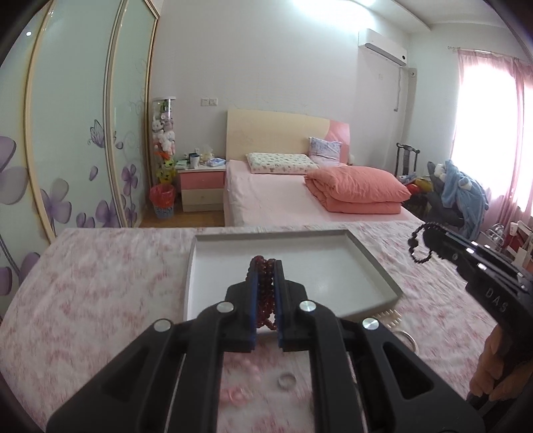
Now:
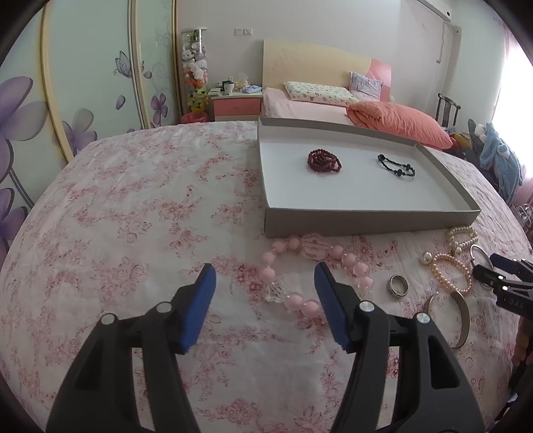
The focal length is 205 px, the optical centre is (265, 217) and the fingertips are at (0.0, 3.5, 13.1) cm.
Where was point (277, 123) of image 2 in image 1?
[212, 238]
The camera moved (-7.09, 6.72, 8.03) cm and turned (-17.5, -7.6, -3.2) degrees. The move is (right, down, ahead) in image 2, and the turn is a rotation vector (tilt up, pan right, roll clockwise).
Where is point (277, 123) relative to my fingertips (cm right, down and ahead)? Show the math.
Match in image 1: (212, 238)
Lens distortion: too large to triangulate
Estimated depth ≈ 29.9 cm
Right of the camera ≈ 1.9 cm
Down from the camera ≈ -14.8 cm
From the fingertips = (right, down, depth) − fingertips = (1.9, -14.8, 29.9) − (0.0, 3.5, 13.1) = (1.9, -18.3, 16.8) cm
Would the fingertips close on that exact spot? no
